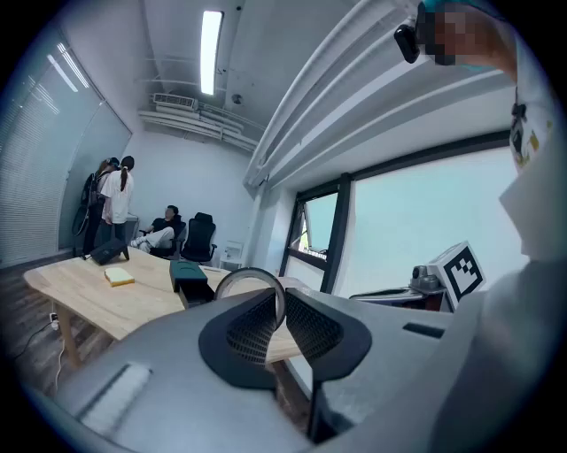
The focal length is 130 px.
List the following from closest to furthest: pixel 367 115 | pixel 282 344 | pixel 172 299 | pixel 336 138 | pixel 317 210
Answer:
pixel 282 344 → pixel 172 299 → pixel 367 115 → pixel 336 138 → pixel 317 210

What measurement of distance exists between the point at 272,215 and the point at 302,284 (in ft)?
4.326

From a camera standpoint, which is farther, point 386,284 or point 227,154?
point 227,154

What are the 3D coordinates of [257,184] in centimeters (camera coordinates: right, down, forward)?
(-52.3, -82.2, 264.7)

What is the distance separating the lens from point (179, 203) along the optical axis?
2278 mm

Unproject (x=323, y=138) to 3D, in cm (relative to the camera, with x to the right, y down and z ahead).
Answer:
(39.4, -83.4, 113.2)

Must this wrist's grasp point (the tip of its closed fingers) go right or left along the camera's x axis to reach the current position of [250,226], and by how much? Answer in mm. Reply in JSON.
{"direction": "left", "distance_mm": 619}

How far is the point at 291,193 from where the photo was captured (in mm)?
2043

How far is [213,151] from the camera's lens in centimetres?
256.2

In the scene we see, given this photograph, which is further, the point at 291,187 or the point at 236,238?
the point at 236,238

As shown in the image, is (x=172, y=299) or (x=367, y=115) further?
(x=367, y=115)

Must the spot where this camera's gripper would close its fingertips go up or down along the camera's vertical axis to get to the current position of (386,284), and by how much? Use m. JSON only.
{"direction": "down", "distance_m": 0.367}

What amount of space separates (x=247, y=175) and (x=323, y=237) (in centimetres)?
172.7

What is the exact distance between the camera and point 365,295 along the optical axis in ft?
0.545

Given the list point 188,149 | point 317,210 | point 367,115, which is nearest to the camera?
point 367,115

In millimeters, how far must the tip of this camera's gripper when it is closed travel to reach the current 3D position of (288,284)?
916

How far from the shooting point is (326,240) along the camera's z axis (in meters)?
1.727

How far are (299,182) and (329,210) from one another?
522mm

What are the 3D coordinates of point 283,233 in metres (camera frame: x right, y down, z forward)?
(0.001, 0.130, 1.993)

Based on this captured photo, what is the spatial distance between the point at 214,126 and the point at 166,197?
1.688m

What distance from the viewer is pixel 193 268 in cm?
61.7

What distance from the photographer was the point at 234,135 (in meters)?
2.274

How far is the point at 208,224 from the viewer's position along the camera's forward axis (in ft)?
8.010

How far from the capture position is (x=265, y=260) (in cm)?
192.0

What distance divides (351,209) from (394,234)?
1.525ft

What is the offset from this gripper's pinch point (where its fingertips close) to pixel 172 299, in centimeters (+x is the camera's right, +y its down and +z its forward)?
(-44.8, 24.6, 29.0)

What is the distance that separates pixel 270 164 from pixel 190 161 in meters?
1.951
